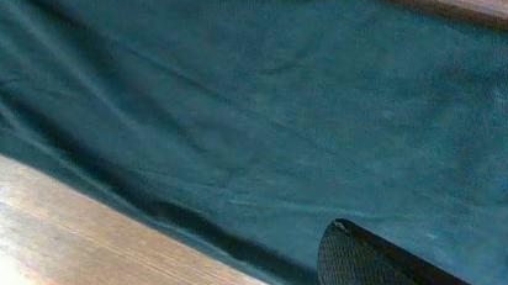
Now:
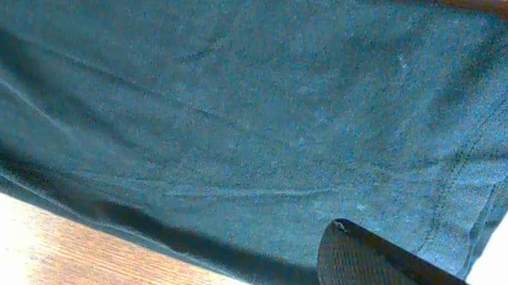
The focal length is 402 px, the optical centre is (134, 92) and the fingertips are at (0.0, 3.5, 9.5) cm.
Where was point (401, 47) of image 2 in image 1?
[499, 82]
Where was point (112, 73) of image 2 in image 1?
[191, 78]
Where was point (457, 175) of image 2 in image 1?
out of view
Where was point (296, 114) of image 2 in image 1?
[376, 137]
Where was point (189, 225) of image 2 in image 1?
[250, 235]
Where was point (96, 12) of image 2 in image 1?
[185, 18]
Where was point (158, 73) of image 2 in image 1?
[238, 82]
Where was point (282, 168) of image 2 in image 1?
[354, 189]
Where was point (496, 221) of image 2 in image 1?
out of view
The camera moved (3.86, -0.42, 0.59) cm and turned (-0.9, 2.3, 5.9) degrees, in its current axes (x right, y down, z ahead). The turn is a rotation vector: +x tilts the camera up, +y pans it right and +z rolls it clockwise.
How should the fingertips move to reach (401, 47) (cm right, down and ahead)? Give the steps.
Same point in image 1: (499, 82)
Lens distortion: small
With the camera's turn undone = (499, 82) rotated by (0.9, -2.3, -5.9) degrees = (468, 41)
Shift in x = 468 - 401 = 67 px
Pixels from centre = 468 - 134 = 334 px
Depth = (focal length * move right - pixels from centre * move ahead) / shift = (402 * 3.86 - 334 * 0.59) / 67 = (1551.72 - 197.06) / 67 = 1354.66 / 67 = 20.2 cm
Right of the camera: about 13.6 cm
Down from the camera: about -2.3 cm
From the fingertips = (right, down, depth) - fingertips = (13.6, -2.3, 20.2) - (0.0, 3.5, 9.5) = (13.6, -5.8, 10.7) cm
Is that point where the fingertips would close? no
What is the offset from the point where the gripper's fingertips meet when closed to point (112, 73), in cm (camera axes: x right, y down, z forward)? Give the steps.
Same point in image 1: (191, 78)
Lens distortion: small
With the camera's turn undone = (191, 78) rotated by (0.9, -2.3, -5.9) degrees = (173, 67)
Shift in x = 173 - 112 = 61 px
Pixels from centre = 173 - 134 = 39 px
Depth = (focal length * move right - pixels from centre * move ahead) / shift = (402 * 3.86 - 39 * 0.59) / 61 = (1551.72 - 23.01) / 61 = 1528.71 / 61 = 25.1 cm
Right of the camera = (x - centre x) * depth / focal length = (112 - 134) * 25.1 / 402 = -1.4 cm
Down from the camera = (y - centre y) * depth / focal length = (73 - 92) * 25.1 / 402 = -1.2 cm
From the fingertips = (right, down, depth) - fingertips = (-1.4, -1.2, 25.1) - (0.0, 3.5, 9.5) = (-1.4, -4.7, 15.6) cm
Is that point where the fingertips would close? no
